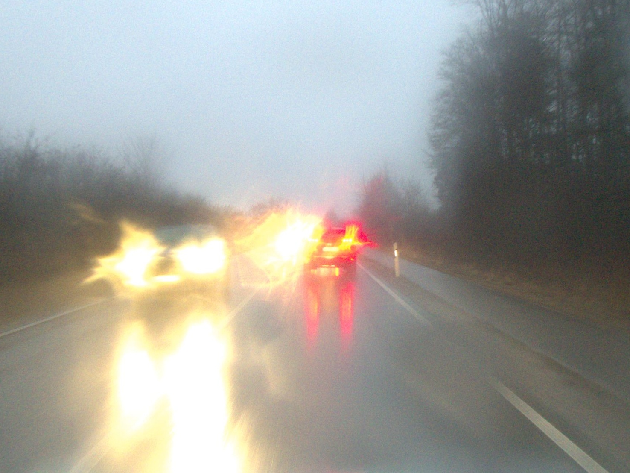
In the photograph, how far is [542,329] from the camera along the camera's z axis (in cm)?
1183

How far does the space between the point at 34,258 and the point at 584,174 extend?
1851 cm

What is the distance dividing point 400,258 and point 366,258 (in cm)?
158

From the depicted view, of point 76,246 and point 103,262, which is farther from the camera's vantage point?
point 103,262

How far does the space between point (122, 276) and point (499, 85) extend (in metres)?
18.5

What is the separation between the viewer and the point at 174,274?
1554 cm

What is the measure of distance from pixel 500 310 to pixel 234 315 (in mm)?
6018

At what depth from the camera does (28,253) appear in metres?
21.7

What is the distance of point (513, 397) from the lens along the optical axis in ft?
21.1

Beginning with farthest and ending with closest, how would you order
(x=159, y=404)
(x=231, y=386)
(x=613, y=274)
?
1. (x=613, y=274)
2. (x=231, y=386)
3. (x=159, y=404)

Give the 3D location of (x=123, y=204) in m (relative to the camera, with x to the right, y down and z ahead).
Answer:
(-10.07, -1.61, 36.59)

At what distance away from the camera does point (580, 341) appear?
10.5 m

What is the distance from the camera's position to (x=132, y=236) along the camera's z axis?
115 ft

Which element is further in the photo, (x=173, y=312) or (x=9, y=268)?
(x=9, y=268)

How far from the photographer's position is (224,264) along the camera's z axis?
628 inches

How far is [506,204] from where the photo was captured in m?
37.0

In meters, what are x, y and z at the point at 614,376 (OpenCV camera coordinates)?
(3.52, 1.57, 8.00)

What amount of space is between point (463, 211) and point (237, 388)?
45324mm

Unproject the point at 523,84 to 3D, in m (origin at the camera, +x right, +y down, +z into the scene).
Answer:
(6.99, -4.84, 22.80)

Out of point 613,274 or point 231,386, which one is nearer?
point 231,386

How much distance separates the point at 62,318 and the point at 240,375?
7138 millimetres

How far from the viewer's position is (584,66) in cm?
1890

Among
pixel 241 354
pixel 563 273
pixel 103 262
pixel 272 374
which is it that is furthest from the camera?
pixel 103 262
